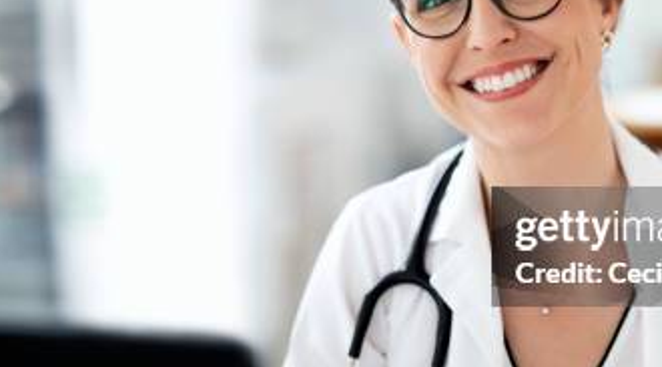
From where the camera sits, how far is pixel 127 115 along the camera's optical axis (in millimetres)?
2838

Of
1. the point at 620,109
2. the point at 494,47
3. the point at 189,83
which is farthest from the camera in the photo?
the point at 189,83

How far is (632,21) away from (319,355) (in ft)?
8.19

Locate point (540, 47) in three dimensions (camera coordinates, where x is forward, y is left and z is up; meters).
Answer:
(0.83, -0.17, 0.11)

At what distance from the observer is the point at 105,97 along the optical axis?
2856 millimetres

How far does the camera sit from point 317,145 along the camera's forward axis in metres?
3.13

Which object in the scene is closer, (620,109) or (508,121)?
(508,121)

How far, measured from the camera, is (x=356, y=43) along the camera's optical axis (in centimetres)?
331

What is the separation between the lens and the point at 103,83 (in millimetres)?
2851

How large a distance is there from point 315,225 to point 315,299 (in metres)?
2.01

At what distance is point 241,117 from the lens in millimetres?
2789

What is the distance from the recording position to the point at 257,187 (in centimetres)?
289

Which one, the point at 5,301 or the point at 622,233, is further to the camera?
the point at 5,301

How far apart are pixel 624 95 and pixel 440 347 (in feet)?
3.60

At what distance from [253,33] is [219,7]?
141 millimetres

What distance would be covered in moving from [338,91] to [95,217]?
870 millimetres

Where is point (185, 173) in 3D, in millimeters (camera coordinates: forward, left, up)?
(2811, 400, 29)

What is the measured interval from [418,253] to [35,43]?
2.53m

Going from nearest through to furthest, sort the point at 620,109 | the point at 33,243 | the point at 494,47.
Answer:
the point at 494,47
the point at 620,109
the point at 33,243

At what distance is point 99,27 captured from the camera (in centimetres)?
284

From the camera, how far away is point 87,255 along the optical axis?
310 cm

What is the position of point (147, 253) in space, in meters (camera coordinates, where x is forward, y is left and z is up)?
(2.89, 0.52, -0.20)

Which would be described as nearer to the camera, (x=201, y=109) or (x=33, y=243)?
(x=201, y=109)
